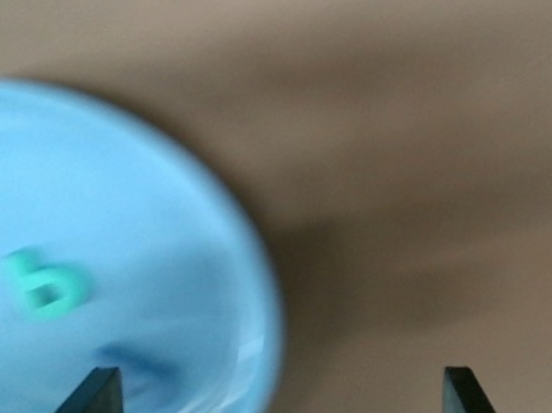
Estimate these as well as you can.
- Is pixel 13,364 further away from the camera than pixel 518,142? (yes/no)
- yes
- Between pixel 405,142 and pixel 510,382, which is at greater depth?
- pixel 510,382
- How distant is pixel 510,382 from pixel 13,364, in m? No need to be exact.
- 0.22 m
- How far does pixel 274,231 lie from the point of view of this shot, in m? No need to be exact.
- 0.22 m
- camera to pixel 162,271 distance pls
[m] No need to be exact.
- 0.22 m
- Tell me the distance from the viewpoint to pixel 403,146. [m] No need to be exact.
- 0.21 m
- What's the 3D distance pixel 518,142 to pixel 162,271, in m? No need to be exact.
- 0.15 m
